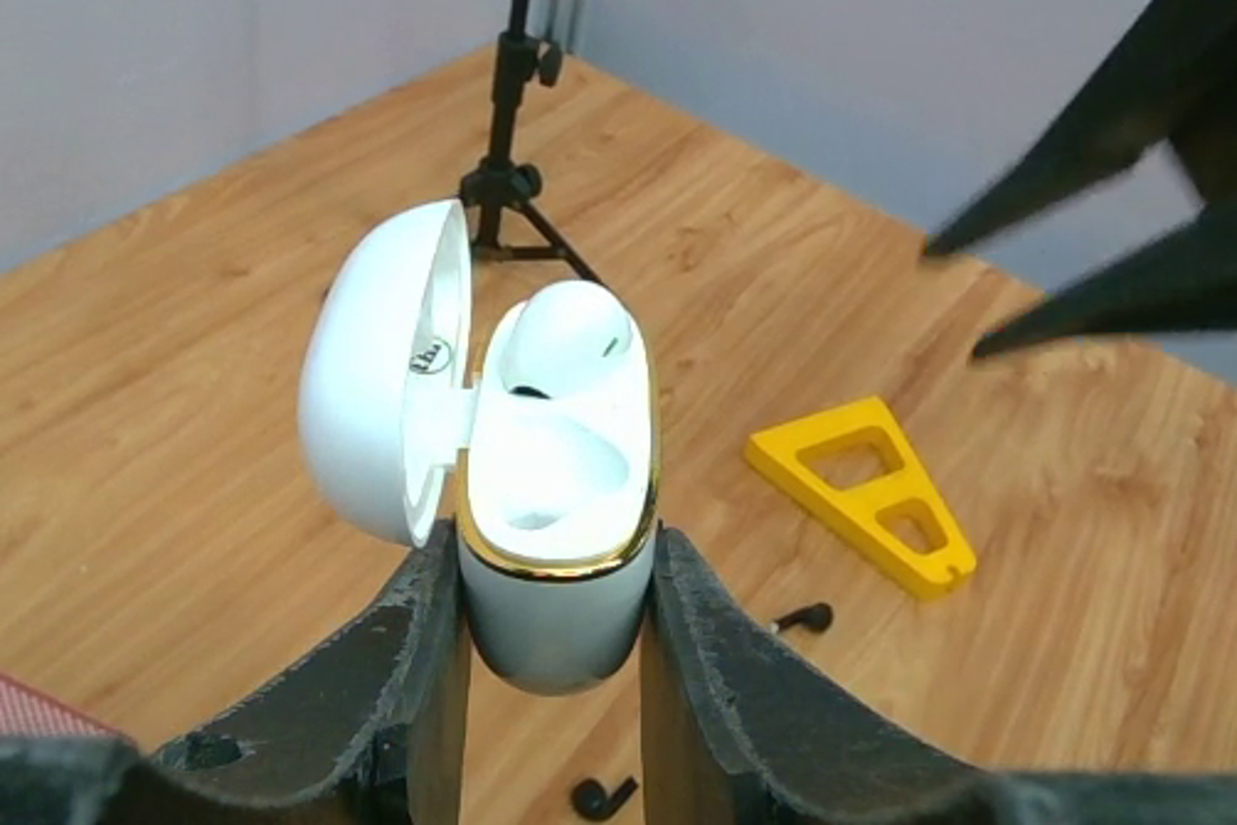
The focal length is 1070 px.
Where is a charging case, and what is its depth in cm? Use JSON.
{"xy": [548, 449], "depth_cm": 11.9}
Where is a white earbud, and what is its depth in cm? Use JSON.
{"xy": [570, 338], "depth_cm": 13.0}
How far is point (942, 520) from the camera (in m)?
0.573
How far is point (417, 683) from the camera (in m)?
0.092
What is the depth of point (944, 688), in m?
0.518
